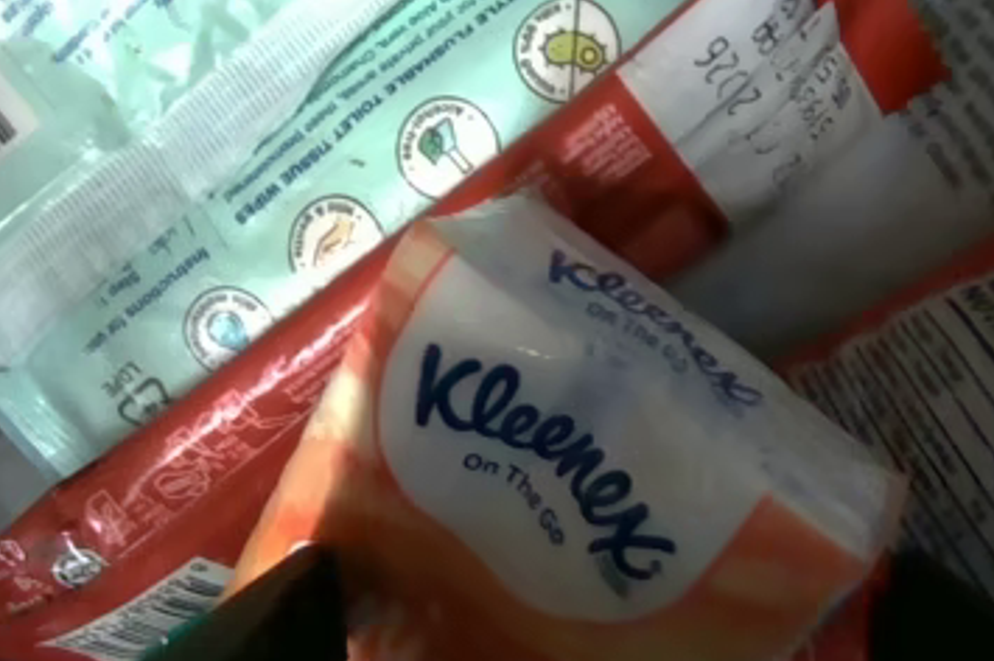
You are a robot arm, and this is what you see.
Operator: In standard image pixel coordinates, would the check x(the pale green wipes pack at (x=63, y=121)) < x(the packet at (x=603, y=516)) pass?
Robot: yes
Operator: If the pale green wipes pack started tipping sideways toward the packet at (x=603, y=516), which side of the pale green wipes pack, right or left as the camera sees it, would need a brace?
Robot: right
